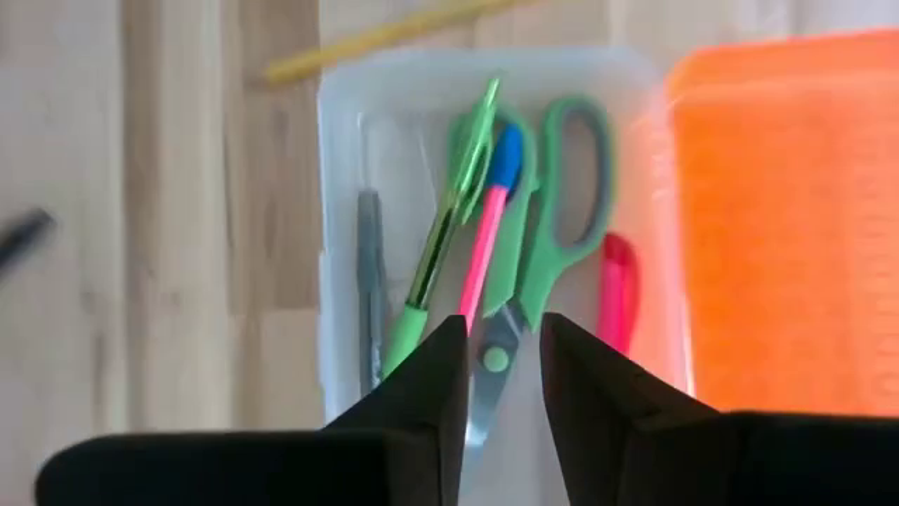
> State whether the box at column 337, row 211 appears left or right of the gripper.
left
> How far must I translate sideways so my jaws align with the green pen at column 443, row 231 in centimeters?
left by 1.6
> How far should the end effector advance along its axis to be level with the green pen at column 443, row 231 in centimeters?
8.1
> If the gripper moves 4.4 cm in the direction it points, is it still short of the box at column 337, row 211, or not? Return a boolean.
True
